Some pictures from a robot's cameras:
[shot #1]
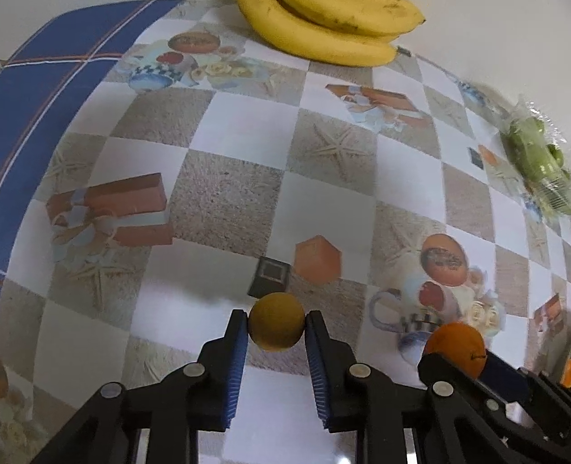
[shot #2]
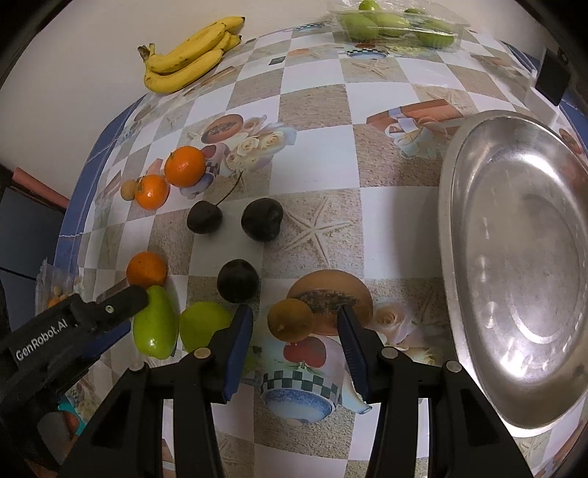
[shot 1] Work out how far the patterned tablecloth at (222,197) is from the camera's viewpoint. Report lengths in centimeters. It's about 17 centimetres away.
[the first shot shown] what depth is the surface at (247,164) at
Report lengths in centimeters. Roughly 18 centimetres.
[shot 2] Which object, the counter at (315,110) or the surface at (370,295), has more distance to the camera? The farther one is the counter at (315,110).
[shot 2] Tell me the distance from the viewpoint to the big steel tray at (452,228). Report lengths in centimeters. About 9 centimetres.
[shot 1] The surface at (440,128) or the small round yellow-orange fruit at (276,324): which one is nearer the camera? That would be the small round yellow-orange fruit at (276,324).
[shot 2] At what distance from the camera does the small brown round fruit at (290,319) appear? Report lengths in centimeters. It's 11 centimetres away.
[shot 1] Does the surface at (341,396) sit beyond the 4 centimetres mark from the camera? yes
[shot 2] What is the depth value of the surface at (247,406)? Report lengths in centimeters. Close to 13 centimetres.
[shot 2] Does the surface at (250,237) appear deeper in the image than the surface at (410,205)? yes
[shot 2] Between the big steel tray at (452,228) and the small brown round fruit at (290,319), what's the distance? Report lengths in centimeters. The distance is about 10 centimetres.
